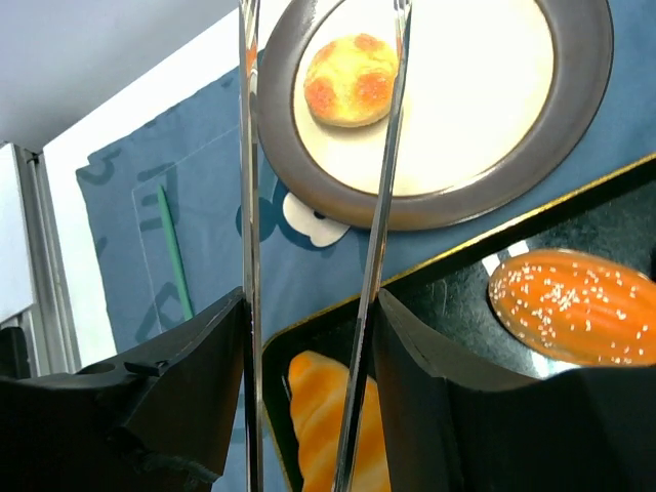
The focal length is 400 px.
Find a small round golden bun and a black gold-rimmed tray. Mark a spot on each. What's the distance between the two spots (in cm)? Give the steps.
Small round golden bun: pixel (352, 72), depth: about 25.2 cm
Black gold-rimmed tray: pixel (607, 219), depth: about 22.3 cm
Gap across the image: about 17.1 cm
Depth gap = 25.2 - 22.3 = 2.9 cm
Distance = sqrt(gap across the image^2 + depth gap^2) = sqrt(17.1^2 + 2.9^2) = 17.3 cm
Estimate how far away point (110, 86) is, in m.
0.418
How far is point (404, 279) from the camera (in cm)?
24.2
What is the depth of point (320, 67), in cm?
26.2
